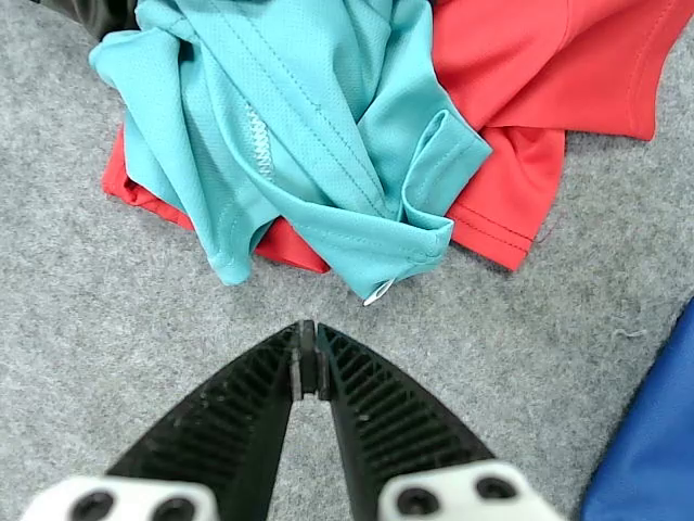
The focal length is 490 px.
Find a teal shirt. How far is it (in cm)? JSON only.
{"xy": [305, 111], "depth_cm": 17.8}
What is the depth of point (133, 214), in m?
0.243
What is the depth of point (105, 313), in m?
0.248
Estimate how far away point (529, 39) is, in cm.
20.2
